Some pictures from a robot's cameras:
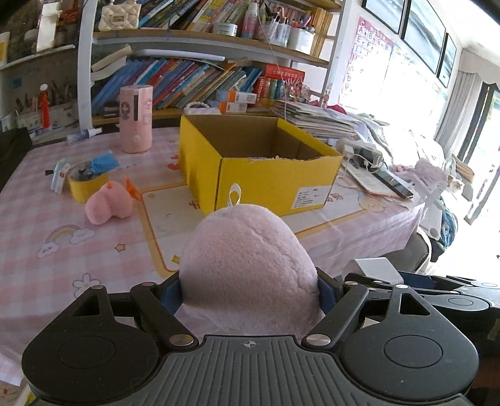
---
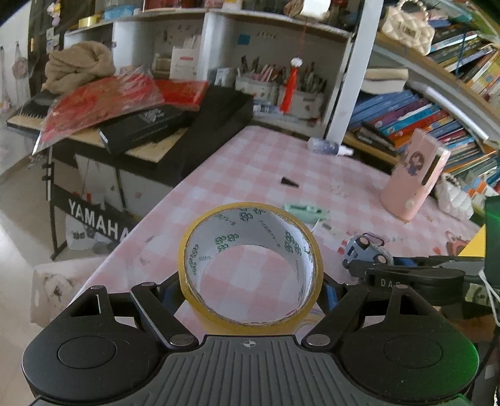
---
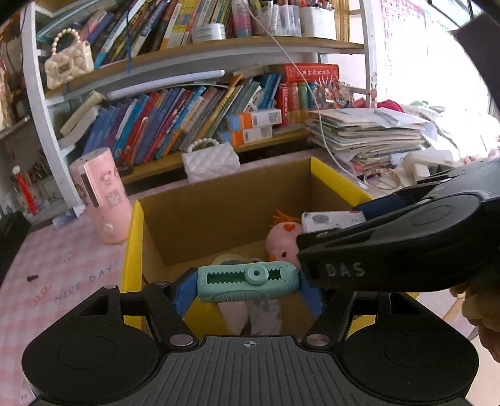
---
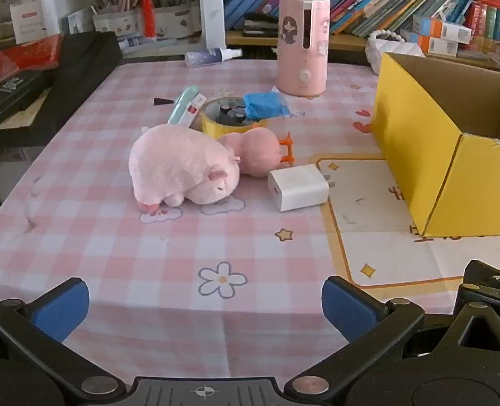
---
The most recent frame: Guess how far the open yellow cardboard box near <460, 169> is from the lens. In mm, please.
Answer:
Approximately 282 millimetres.
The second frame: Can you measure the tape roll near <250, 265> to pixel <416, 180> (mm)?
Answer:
Roughly 319 millimetres in a straight line.
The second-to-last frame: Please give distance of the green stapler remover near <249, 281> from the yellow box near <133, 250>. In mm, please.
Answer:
Close to 124 millimetres.
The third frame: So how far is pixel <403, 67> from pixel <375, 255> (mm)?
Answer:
They're about 1469 millimetres apart.
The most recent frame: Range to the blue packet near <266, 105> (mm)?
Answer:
408 millimetres, roughly.
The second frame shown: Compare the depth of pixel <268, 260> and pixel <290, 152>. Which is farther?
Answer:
That's pixel <290, 152>.
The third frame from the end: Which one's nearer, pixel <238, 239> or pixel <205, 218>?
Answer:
The closer one is pixel <205, 218>.
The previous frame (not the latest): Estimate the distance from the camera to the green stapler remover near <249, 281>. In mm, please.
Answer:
The green stapler remover near <249, 281> sits about 128 millimetres away.
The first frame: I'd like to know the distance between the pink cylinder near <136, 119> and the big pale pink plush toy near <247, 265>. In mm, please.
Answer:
That's roughly 499 millimetres.
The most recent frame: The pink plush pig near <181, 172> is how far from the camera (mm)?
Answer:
Its depth is about 324 millimetres.
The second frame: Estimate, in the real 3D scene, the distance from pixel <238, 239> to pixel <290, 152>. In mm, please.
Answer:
Roughly 370 millimetres.
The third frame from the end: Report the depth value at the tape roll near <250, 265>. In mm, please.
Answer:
It's 254 millimetres away.
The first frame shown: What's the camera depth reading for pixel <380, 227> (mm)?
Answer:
Maybe 485 millimetres.
